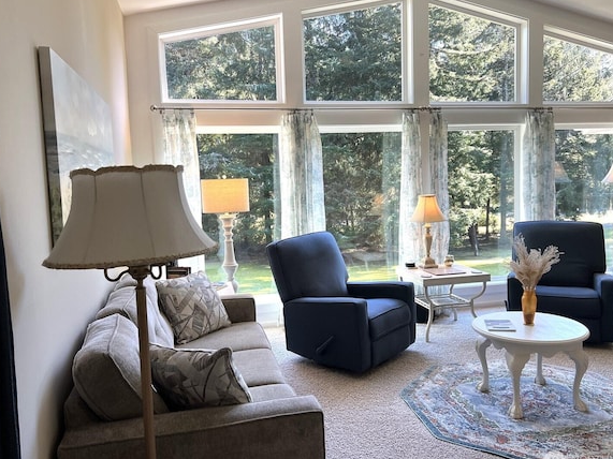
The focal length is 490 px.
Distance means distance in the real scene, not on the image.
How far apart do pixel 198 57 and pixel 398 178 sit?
2.26 metres

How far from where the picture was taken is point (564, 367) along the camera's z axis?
345cm

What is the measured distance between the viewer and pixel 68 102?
204 cm

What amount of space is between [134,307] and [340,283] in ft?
6.02

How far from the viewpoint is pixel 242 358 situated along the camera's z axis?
2.69m

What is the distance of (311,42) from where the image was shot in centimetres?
469

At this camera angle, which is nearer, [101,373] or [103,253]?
[103,253]

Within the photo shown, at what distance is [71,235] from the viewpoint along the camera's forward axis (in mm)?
1309

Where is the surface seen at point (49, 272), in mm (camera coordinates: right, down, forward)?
(-919, 156, 1775)

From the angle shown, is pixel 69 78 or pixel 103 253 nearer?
pixel 103 253

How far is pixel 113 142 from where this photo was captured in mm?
3281

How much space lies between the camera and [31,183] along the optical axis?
5.33ft

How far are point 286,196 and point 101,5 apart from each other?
217 cm

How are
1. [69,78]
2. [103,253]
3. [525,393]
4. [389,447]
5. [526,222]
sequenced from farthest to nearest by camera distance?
[526,222] → [525,393] → [389,447] → [69,78] → [103,253]

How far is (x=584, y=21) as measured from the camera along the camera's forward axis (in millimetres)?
5148

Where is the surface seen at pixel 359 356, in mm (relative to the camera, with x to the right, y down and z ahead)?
(356, 861, 3345)

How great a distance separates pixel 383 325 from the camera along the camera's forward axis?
3470 mm

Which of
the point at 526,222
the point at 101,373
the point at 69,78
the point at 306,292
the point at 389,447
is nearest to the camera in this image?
the point at 101,373

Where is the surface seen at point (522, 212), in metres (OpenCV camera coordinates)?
(2.28, -0.18, 5.18)

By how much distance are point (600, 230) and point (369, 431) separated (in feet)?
9.52

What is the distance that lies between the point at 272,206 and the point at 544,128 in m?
2.93

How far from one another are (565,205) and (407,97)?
220 cm

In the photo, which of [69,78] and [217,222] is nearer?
[69,78]
